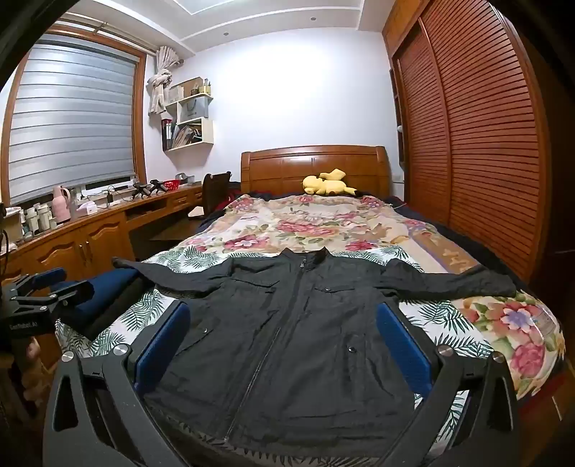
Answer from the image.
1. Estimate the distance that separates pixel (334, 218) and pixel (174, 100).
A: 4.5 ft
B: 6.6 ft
B
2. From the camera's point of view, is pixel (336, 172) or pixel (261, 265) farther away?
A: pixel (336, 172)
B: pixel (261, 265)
A
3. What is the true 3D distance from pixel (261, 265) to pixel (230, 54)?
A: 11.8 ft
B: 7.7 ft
B
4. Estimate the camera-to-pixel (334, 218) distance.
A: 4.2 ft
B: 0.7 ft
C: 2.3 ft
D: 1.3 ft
A
